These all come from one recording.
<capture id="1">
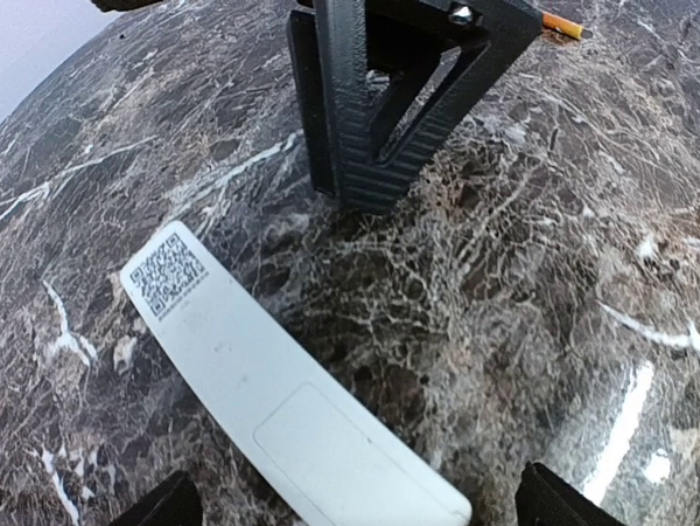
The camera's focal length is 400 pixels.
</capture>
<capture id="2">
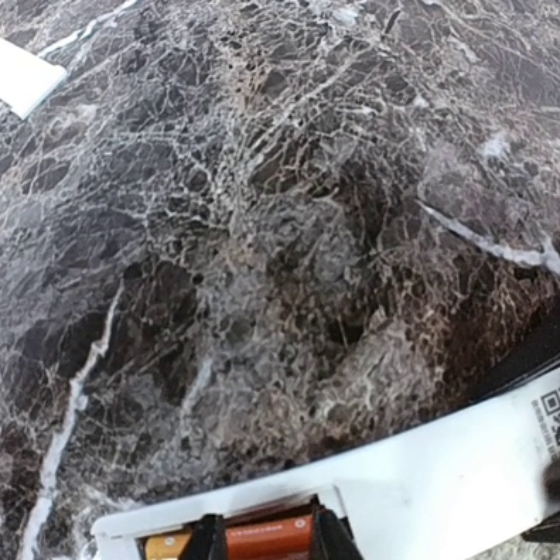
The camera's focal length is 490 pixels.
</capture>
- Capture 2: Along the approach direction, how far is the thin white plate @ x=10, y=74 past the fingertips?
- Around 13.1 cm
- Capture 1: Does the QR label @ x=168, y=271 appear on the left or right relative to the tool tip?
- Left
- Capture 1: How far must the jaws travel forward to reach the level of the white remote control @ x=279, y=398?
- Around 2.6 cm
